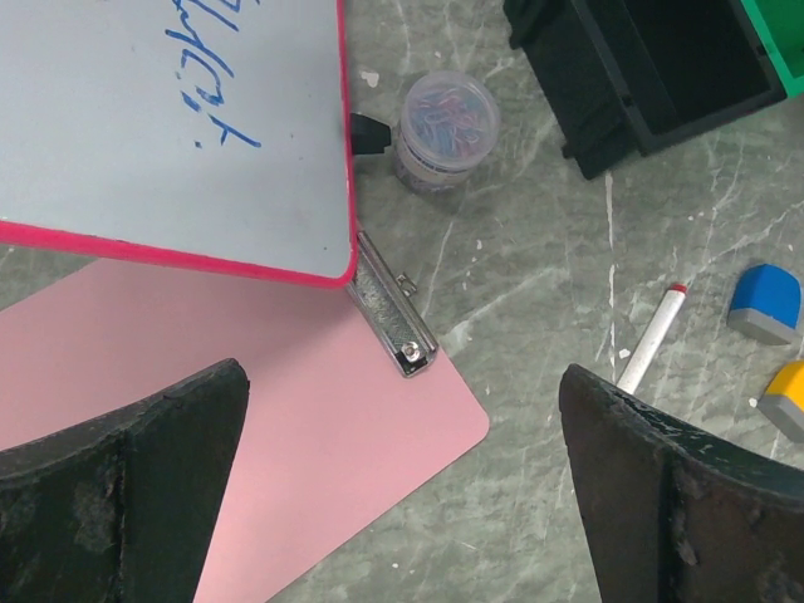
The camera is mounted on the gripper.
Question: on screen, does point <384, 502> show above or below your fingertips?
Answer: Below

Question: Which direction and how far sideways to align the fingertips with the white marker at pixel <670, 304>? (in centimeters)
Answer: Right: 18.2 cm

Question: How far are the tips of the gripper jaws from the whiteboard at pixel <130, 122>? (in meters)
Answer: Around 0.136 m

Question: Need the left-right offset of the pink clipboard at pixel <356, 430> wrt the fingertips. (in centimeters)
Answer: Left: 3.6 cm

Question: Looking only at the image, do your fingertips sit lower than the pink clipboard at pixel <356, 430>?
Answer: No

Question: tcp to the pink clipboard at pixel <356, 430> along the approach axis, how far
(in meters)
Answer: Around 0.070 m

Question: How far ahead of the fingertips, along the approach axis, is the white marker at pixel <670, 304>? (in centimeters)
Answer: Around 16.7 cm

